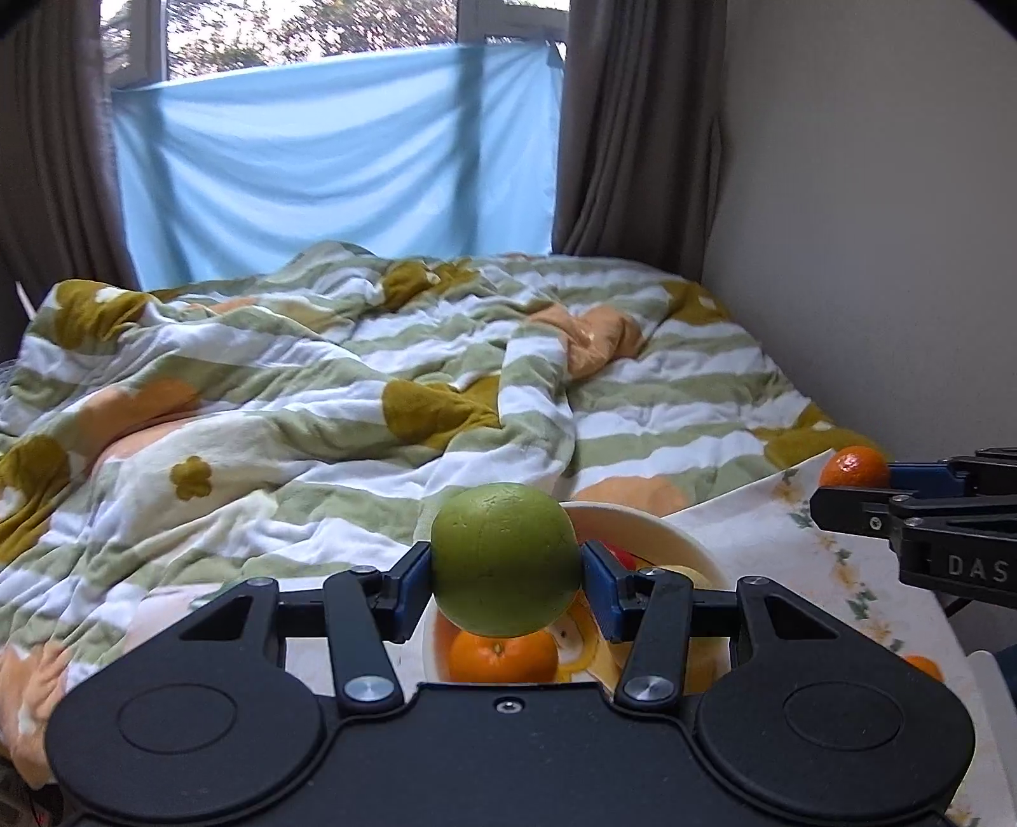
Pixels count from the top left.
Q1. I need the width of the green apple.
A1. 4.2 centimetres

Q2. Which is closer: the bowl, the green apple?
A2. the green apple

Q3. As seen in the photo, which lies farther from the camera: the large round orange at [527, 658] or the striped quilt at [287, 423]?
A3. the striped quilt

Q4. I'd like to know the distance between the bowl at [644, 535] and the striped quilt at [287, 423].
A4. 51.2 centimetres

